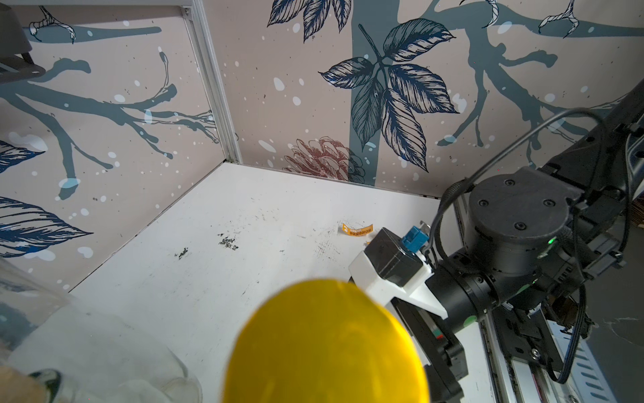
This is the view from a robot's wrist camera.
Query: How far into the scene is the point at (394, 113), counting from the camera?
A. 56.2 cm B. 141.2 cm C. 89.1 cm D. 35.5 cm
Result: A.
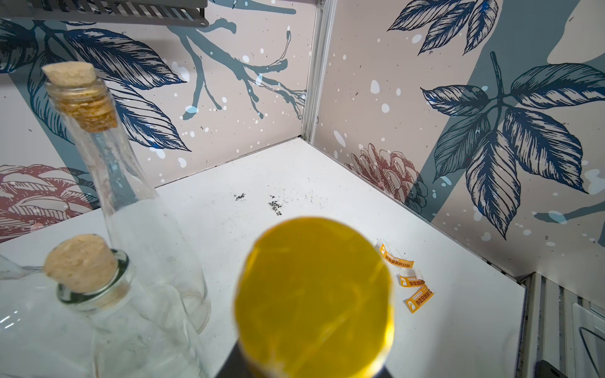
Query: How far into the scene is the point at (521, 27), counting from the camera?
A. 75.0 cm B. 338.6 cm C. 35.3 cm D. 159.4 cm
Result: C.
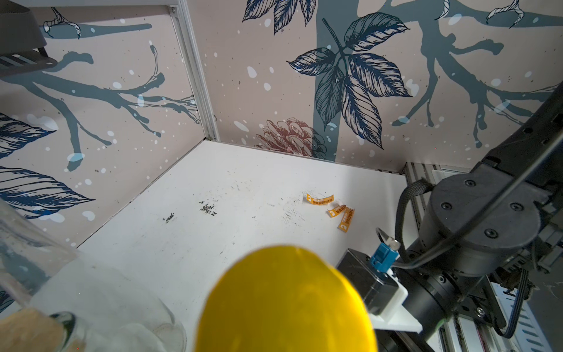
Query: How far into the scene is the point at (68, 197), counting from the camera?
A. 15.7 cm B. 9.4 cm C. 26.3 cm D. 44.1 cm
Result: D.
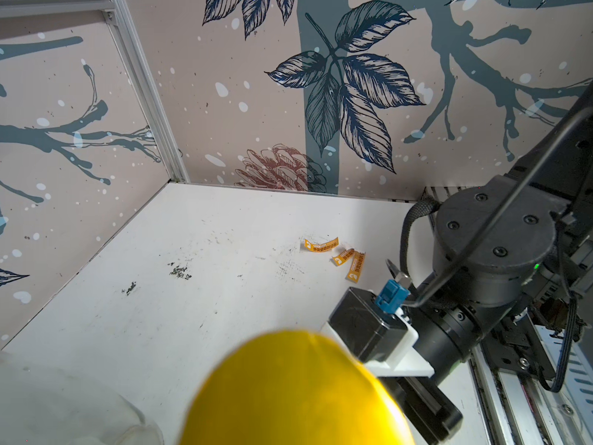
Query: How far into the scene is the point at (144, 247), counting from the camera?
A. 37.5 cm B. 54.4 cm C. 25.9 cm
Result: B.
